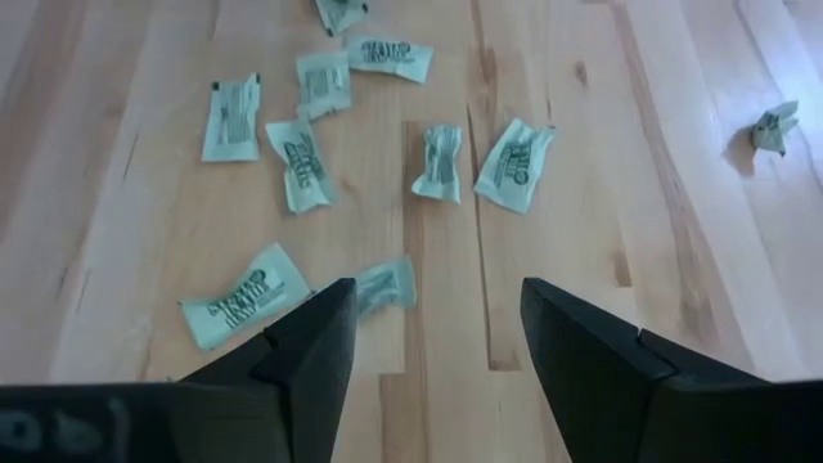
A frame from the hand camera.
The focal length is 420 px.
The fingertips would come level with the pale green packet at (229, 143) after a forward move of 16.2cm.
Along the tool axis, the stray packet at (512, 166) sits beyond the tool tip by 15.6cm.
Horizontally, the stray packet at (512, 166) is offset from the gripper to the right.
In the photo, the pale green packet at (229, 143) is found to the left of the gripper.
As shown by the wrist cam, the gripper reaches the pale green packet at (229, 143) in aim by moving up.
